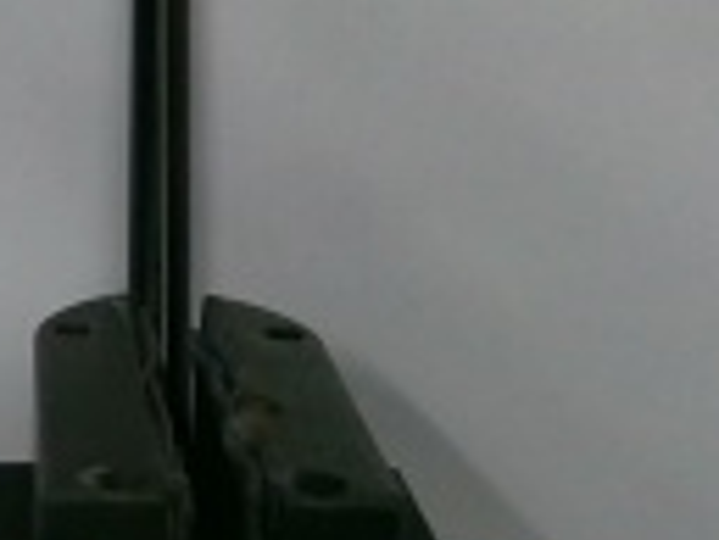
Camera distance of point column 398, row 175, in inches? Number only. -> 4.7
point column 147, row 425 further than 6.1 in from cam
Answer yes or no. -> no
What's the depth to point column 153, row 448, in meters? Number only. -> 0.077
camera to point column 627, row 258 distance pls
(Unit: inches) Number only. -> 4.7
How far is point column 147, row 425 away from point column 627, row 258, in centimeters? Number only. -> 5.7
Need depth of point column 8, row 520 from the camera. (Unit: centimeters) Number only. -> 7.8
